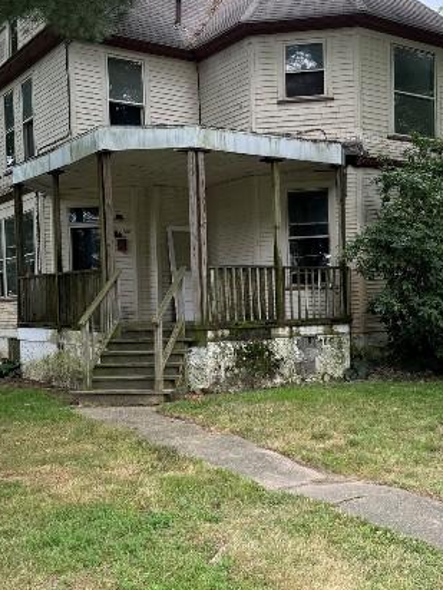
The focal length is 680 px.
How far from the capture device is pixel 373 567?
11.5 ft

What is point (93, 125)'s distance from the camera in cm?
1273

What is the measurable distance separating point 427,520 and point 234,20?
431 inches

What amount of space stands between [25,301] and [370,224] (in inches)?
261

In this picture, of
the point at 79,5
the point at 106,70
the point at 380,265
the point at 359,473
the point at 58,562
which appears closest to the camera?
the point at 58,562

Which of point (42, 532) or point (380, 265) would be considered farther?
point (380, 265)

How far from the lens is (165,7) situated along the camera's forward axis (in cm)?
1468

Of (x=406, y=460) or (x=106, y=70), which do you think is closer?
(x=406, y=460)

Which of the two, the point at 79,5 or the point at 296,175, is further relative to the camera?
the point at 296,175

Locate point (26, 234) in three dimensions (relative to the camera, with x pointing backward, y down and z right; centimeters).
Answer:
(-1473, -129, -414)

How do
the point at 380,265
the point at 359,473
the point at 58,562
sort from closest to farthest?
1. the point at 58,562
2. the point at 359,473
3. the point at 380,265

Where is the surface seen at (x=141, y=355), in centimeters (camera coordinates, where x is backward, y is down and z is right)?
(-1020, 91, -119)

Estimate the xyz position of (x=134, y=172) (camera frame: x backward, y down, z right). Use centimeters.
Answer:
(-1190, -211, -150)

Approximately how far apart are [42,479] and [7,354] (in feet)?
34.4

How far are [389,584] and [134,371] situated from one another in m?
6.93

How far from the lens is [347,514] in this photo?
4384 mm

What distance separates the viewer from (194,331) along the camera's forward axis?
9.71 metres

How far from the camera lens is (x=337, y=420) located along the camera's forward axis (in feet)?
24.8

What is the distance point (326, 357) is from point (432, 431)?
155 inches

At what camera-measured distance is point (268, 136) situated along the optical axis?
33.8ft

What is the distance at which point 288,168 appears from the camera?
12082mm

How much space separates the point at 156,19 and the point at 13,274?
6292 mm

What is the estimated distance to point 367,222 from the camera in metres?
12.4
